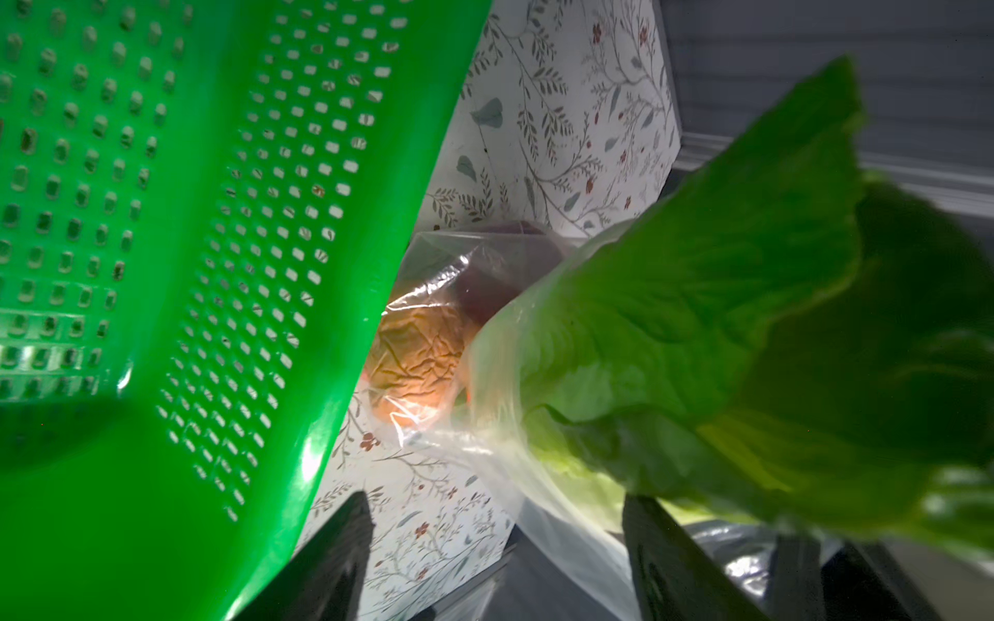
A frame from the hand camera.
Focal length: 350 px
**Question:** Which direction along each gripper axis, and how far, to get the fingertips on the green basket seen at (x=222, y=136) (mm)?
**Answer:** 108 to the left, 83 up, 95 forward

